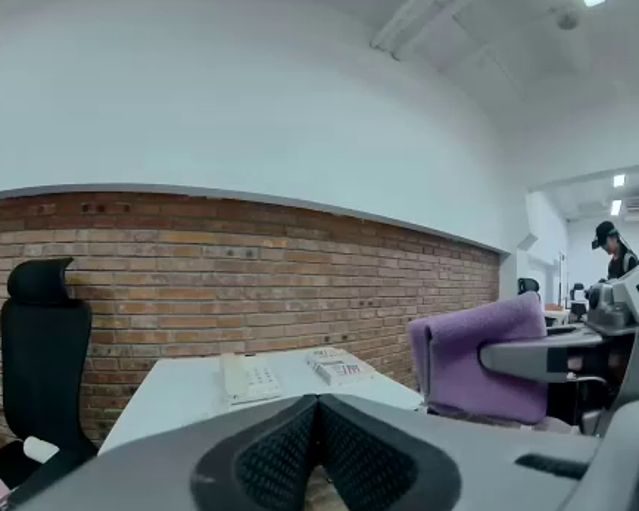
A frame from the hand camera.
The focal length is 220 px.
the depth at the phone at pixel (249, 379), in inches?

About 22.2 in.

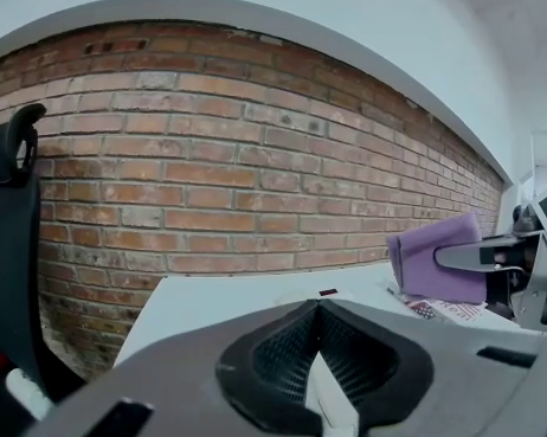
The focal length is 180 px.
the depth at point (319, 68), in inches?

About 17.6 in.

